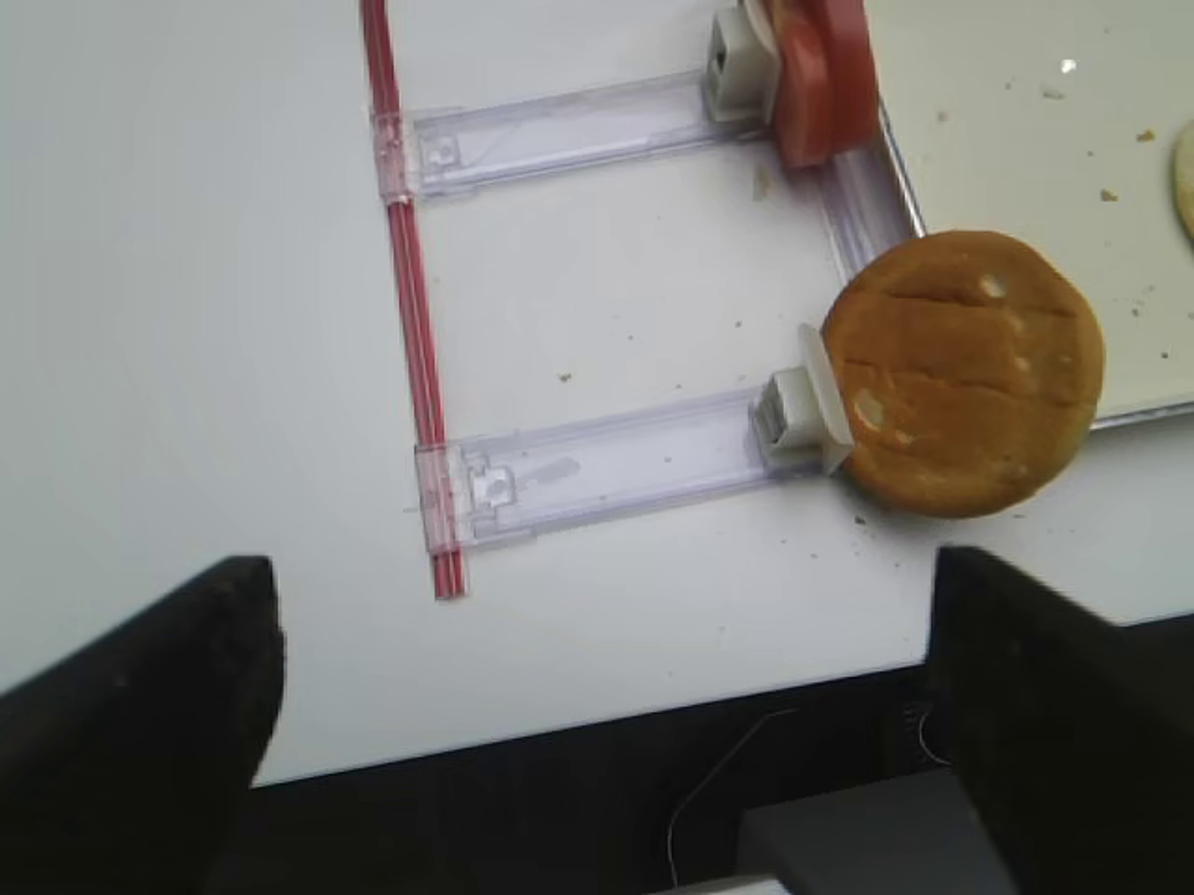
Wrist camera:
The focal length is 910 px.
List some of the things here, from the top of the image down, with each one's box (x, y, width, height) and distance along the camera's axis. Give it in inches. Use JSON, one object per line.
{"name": "red plastic object", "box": [360, 0, 105, 599], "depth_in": 13.6}
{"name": "red plastic object", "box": [769, 0, 110, 168], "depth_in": 12.1}
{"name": "beige tray", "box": [868, 0, 326, 423], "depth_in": 14.0}
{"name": "brown bun", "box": [823, 231, 281, 285], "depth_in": 10.9}

